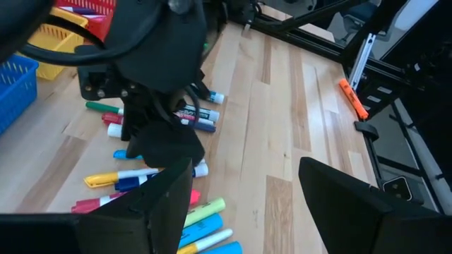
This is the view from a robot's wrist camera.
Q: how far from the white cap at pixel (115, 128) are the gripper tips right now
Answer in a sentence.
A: Measured from the fingertips, the white cap at pixel (115, 128) is 27.5cm away.
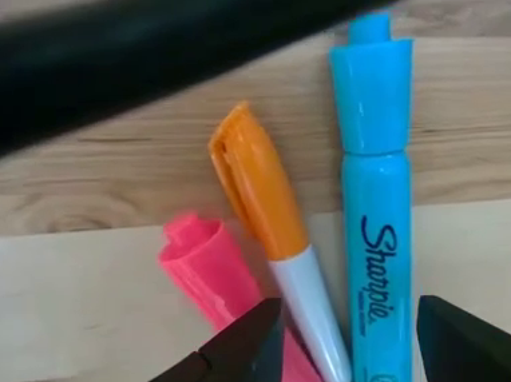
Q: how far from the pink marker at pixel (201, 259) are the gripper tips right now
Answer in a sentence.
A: Measured from the fingertips, the pink marker at pixel (201, 259) is 4.1cm away.
